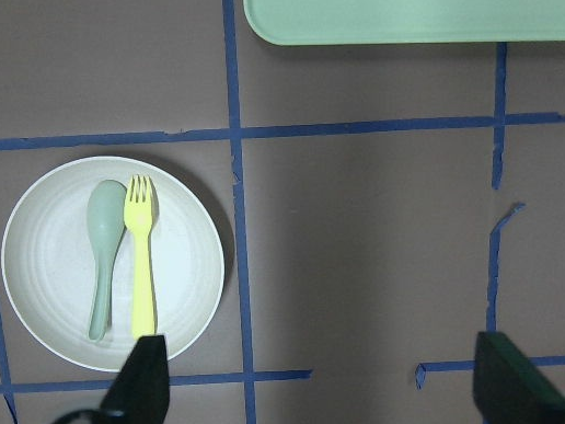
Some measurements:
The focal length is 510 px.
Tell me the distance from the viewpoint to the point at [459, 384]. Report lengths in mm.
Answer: 510 mm, roughly.
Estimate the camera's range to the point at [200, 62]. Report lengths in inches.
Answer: Its depth is about 17.9 in.
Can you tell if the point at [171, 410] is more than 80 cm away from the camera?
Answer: nope
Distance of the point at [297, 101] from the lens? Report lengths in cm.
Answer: Roughly 46.2 cm from the viewpoint.
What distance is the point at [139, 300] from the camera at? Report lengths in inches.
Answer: Roughly 19.0 in.
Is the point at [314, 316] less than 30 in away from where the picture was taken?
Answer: yep
